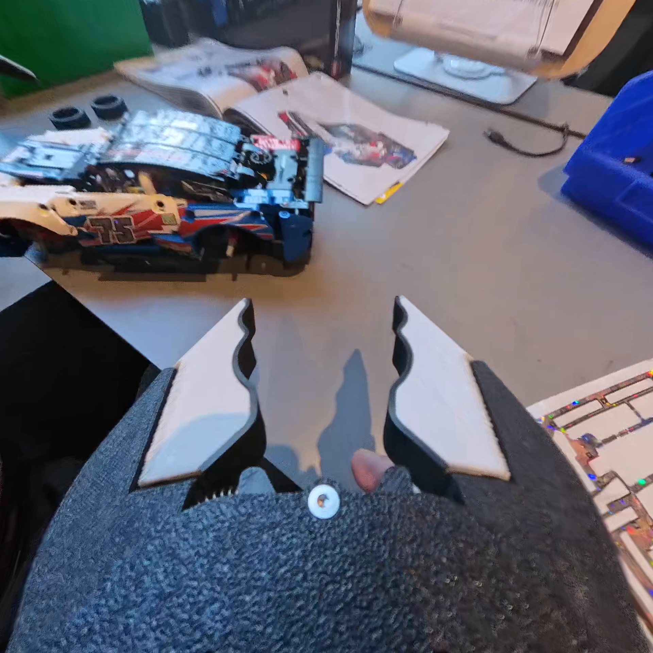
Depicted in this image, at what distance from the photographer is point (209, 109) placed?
0.383 m

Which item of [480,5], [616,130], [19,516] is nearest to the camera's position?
[19,516]

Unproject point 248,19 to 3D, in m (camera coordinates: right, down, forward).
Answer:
(-0.134, -0.528, 0.471)

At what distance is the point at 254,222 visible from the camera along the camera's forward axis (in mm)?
205

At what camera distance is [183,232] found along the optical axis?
0.684 ft

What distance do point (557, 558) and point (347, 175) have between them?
36.6cm

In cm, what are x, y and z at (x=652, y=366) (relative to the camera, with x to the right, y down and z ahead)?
(26.5, 3.3, 22.3)

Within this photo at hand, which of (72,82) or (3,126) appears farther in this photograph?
(72,82)

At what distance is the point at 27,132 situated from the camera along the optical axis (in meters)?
0.368

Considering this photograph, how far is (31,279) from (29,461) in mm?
1227

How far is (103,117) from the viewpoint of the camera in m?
0.387

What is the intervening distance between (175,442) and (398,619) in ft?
0.182

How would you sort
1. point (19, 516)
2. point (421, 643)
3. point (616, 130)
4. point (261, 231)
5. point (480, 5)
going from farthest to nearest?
point (480, 5)
point (616, 130)
point (19, 516)
point (261, 231)
point (421, 643)

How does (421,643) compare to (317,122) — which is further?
(317,122)

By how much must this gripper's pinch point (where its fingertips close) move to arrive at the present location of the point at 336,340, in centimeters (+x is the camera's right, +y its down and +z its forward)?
(0.9, 2.6, 7.6)

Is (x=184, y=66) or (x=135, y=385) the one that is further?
(x=184, y=66)

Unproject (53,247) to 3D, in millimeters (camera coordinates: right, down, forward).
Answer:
(-260, -75, 261)

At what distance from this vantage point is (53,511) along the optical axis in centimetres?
25.0

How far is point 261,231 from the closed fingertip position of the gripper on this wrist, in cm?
9.6

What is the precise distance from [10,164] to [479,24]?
56.0 cm

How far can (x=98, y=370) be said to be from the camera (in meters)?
0.347

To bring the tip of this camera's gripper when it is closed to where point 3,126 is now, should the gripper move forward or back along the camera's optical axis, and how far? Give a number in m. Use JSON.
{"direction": "forward", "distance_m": 0.220}

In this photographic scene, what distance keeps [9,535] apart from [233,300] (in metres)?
0.270

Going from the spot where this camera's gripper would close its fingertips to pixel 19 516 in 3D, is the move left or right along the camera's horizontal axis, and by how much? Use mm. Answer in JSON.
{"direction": "left", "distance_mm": 267}

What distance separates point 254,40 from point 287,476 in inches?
27.25

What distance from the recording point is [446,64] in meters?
0.502

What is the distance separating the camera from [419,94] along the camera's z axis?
0.457 meters
